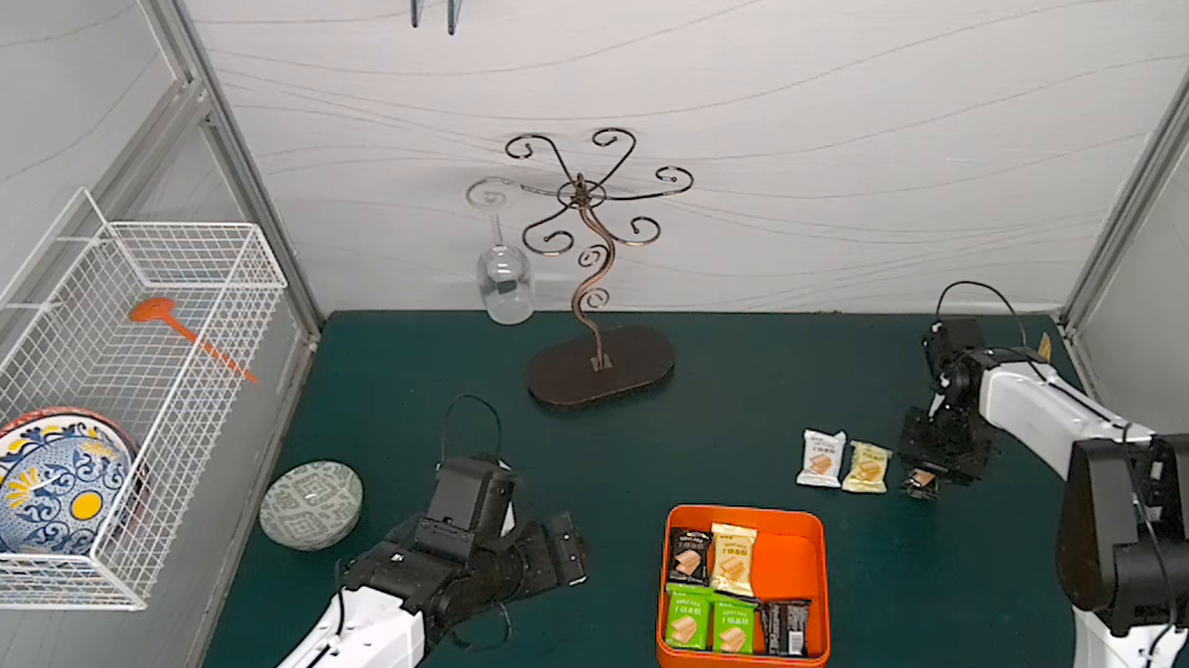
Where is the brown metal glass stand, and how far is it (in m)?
(633, 365), 1.162 m
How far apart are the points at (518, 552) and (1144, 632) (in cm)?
51.5
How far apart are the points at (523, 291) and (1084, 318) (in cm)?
86.8
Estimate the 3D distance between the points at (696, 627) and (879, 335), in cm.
56.1
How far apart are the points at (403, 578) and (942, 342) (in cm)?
60.6
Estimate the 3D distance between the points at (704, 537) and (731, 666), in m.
0.154
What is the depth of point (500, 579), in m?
0.705
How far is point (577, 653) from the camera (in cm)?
89.4
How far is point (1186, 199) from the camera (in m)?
1.020
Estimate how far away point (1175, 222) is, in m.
1.048
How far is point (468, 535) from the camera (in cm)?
64.0
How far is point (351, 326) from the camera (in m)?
1.241
